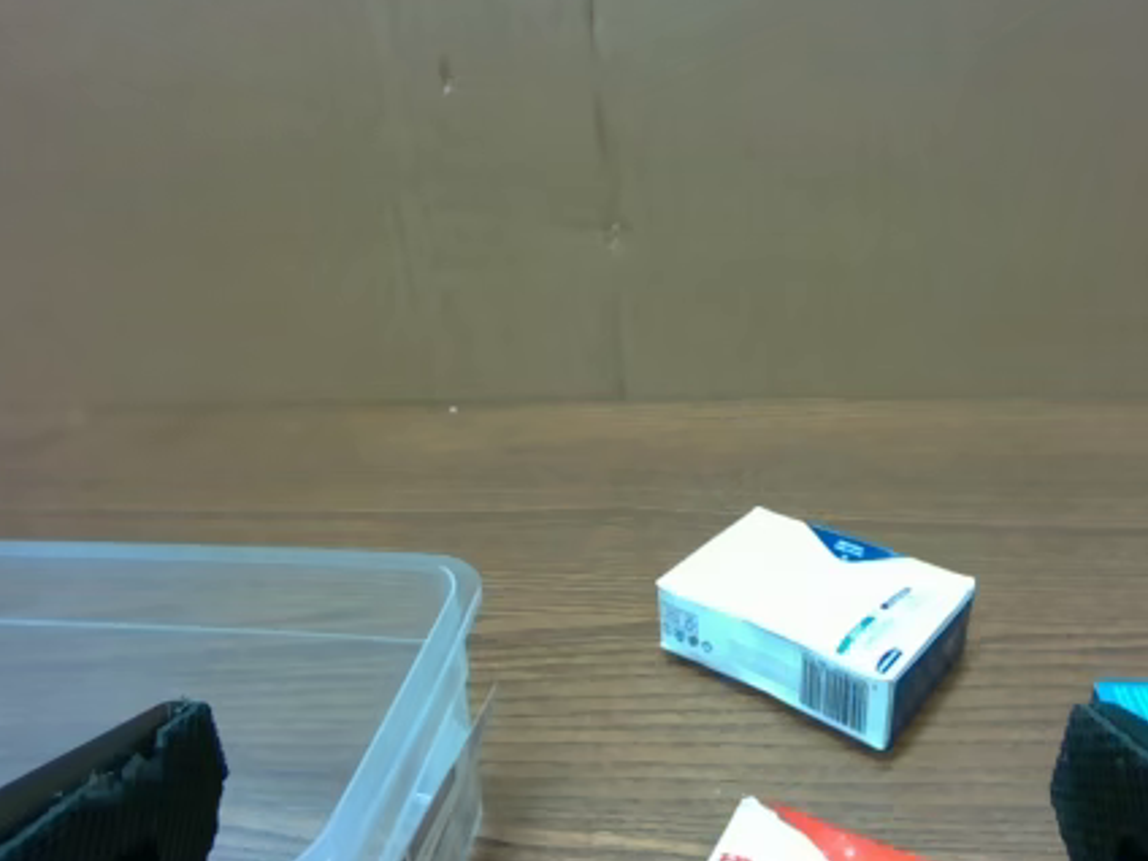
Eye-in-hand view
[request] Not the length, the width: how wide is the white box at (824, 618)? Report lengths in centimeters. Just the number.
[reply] 11.2
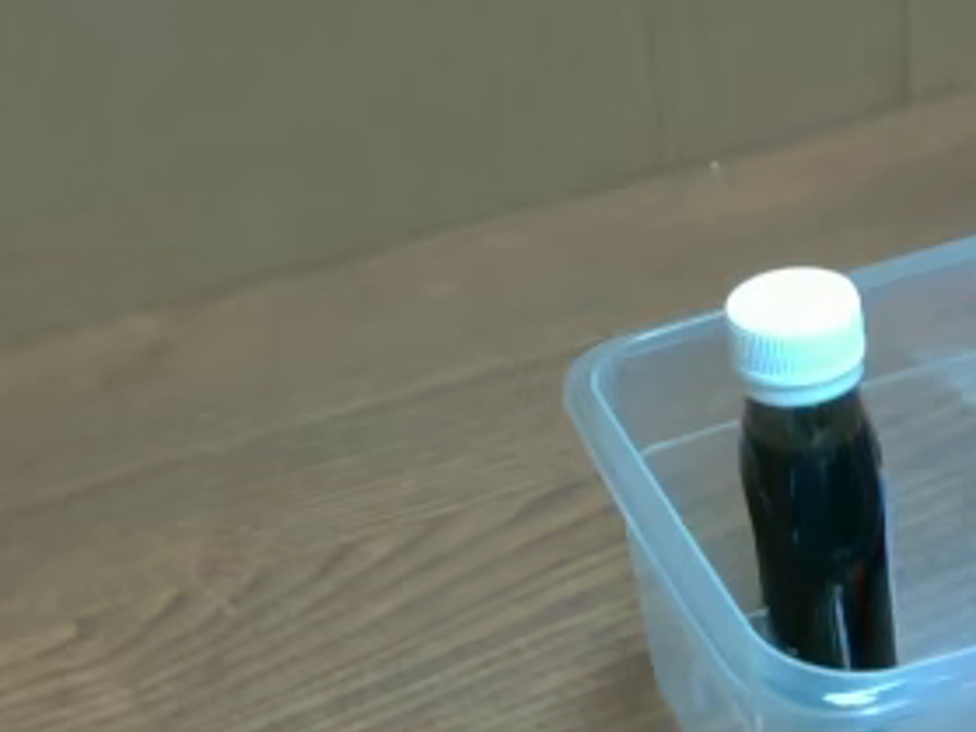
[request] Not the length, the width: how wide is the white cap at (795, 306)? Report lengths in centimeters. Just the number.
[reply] 2.8
